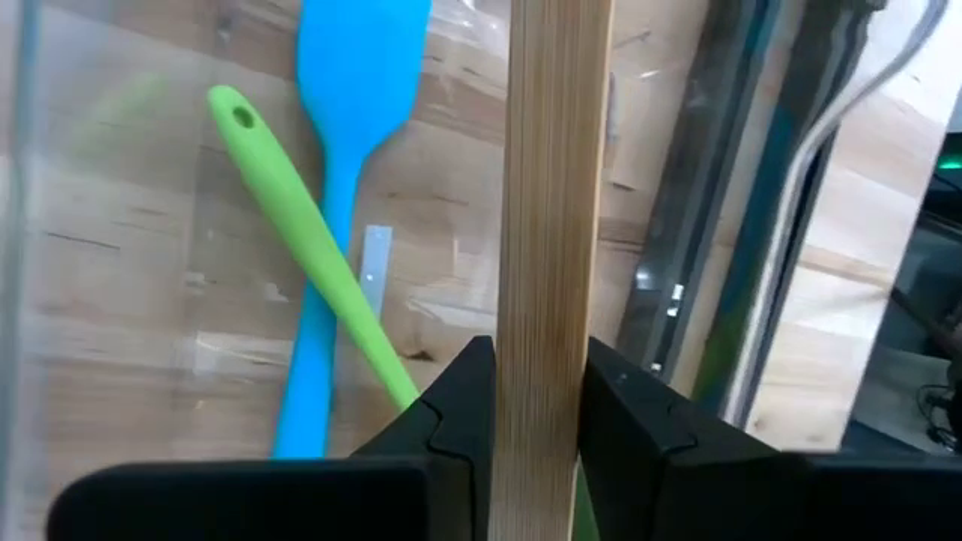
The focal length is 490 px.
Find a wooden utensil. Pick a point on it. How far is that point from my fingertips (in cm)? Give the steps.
Where the fingertips would meet: at (537, 355), depth ≈ 10.9 cm
Wooden utensil: at (553, 179), depth ≈ 7.9 cm
Forward = object depth - fingertip depth = 7.9 - 10.9 = -3.0 cm
Right of the fingertips ≈ 0.0 cm
Down from the fingertips ≈ -3.3 cm
Total distance = sqrt(forward^2 + right^2 + down^2) = sqrt((-3.0)^2 + 0.0^2 + (-3.3)^2) = 4.5 cm
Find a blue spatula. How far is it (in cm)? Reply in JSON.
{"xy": [343, 179], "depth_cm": 16.7}
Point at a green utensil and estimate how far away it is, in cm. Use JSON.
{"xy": [308, 257], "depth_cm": 15.6}
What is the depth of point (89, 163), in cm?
14.6
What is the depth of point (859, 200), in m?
0.273
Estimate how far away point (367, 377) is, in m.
0.187
